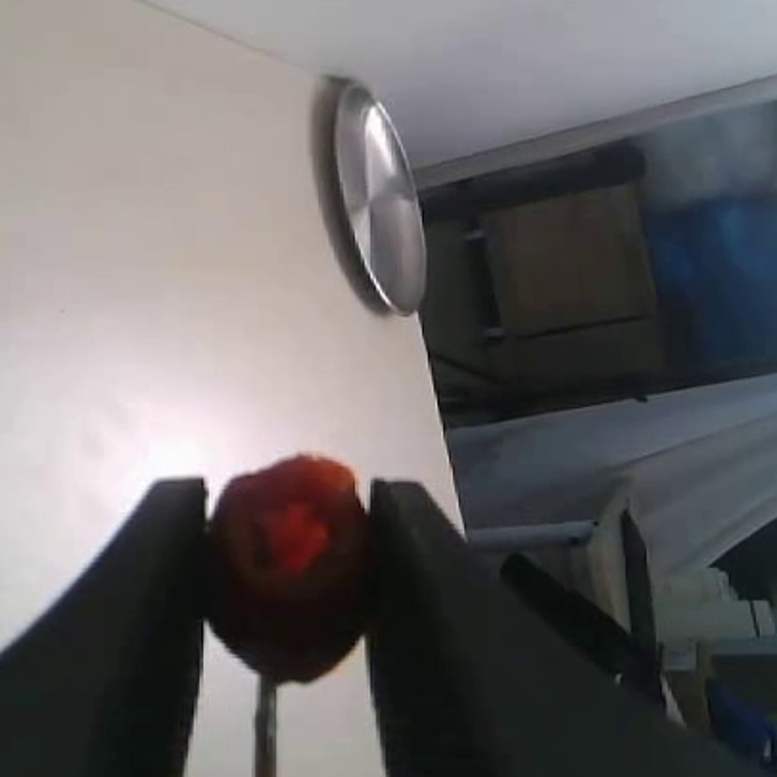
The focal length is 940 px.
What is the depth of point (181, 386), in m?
0.481
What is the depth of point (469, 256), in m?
3.879
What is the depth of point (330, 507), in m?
0.107
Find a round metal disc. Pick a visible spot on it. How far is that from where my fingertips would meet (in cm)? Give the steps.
Where the fingertips would meet: at (297, 549), depth ≈ 12.0 cm
Round metal disc: at (375, 175), depth ≈ 85.0 cm
Forward = object depth − fingertip depth = 85.0 − 12.0 = 73.0 cm
Right of the fingertips ≈ 8.1 cm
Down from the fingertips ≈ -14.2 cm
Straight-line distance = √(forward² + right² + down²) = √(73.0² + 8.1² + (-14.2)²) = 74.8 cm
